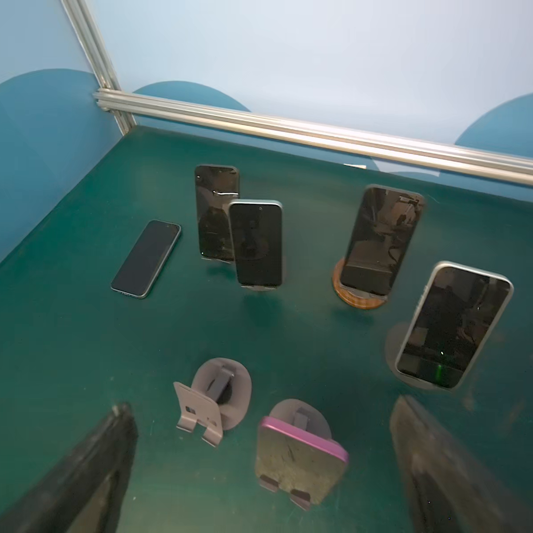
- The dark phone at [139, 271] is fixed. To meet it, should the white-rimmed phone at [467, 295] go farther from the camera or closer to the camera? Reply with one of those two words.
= farther
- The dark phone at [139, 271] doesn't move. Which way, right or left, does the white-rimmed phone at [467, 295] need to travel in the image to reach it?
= left
